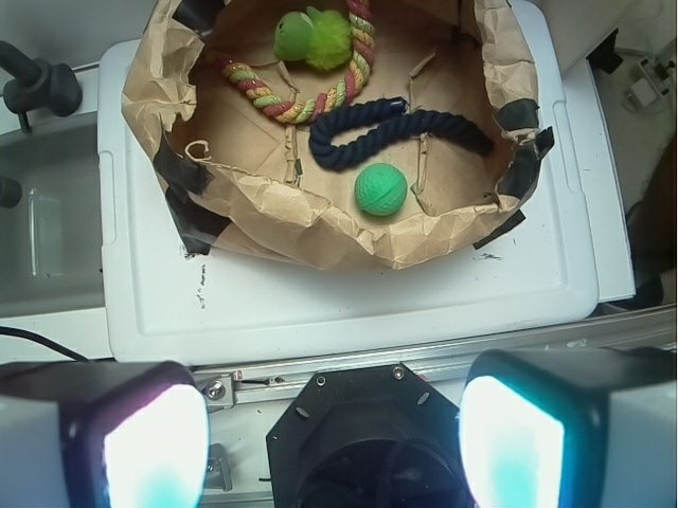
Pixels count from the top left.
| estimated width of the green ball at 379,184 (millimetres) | 40 |
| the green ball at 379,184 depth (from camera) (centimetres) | 27 |
